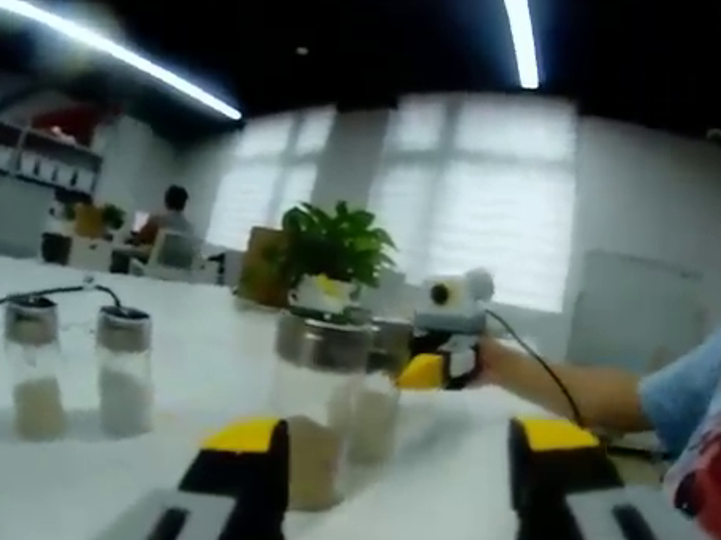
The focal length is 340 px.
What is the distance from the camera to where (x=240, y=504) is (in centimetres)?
6.4

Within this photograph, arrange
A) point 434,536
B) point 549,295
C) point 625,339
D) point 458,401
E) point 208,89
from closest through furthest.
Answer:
point 434,536
point 458,401
point 625,339
point 549,295
point 208,89

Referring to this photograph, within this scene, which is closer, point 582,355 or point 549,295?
point 582,355

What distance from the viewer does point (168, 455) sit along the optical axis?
0.178m

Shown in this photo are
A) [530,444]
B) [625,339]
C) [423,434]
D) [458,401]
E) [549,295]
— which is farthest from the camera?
[549,295]

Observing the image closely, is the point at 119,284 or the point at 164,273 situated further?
the point at 164,273

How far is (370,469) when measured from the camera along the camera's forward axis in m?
0.232

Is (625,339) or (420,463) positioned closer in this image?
(420,463)

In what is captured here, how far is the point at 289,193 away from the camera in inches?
133.39

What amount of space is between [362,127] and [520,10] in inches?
77.31

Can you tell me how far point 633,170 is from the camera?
5.954 ft

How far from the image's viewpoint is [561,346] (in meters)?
1.935

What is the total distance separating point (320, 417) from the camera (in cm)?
16.6

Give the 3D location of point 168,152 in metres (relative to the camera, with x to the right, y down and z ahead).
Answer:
(-3.214, -1.906, 4.556)

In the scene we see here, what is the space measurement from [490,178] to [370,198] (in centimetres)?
105.6

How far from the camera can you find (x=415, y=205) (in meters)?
2.653

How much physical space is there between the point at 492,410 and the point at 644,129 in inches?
112.06

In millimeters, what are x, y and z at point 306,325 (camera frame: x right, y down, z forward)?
(-28, 29, 170)

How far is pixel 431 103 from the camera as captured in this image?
2717 millimetres

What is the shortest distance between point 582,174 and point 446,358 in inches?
97.81

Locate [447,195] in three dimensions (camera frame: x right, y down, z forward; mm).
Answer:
(687, -600, 2533)

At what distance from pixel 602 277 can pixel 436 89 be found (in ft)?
7.147

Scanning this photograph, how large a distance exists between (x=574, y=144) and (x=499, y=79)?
896mm
